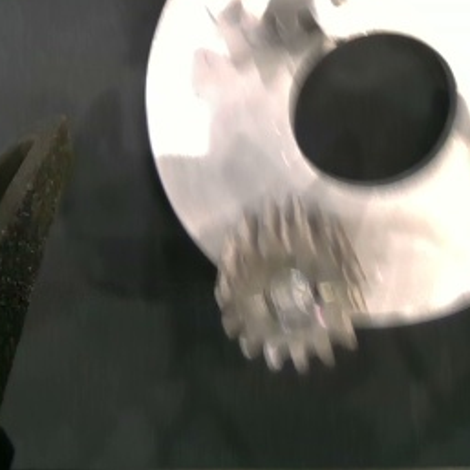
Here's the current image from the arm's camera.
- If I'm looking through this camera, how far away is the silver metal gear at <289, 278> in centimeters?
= 17.3
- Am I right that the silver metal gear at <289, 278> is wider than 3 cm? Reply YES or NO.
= YES
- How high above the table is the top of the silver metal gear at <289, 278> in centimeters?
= 3.4
